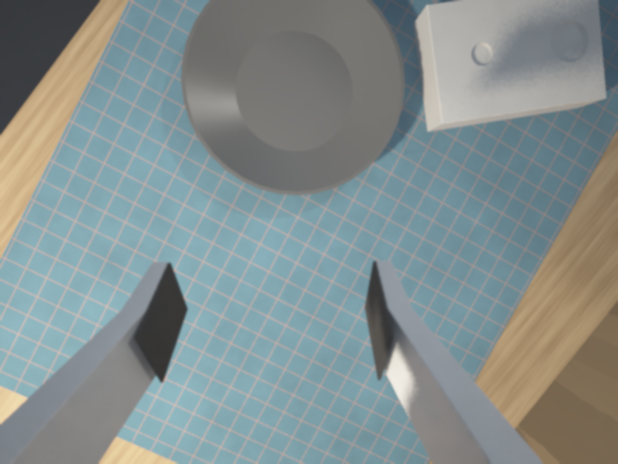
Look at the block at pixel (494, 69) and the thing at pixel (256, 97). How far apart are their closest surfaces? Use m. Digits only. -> 0.023
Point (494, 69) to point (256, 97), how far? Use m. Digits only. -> 0.189
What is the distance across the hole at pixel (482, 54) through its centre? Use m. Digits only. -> 0.017
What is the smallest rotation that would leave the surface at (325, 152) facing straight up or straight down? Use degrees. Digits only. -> 25
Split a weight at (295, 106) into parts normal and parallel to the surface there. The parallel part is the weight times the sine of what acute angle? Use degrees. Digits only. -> 0
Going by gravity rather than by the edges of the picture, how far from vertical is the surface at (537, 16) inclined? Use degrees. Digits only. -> 90
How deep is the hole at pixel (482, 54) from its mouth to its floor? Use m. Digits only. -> 0.003
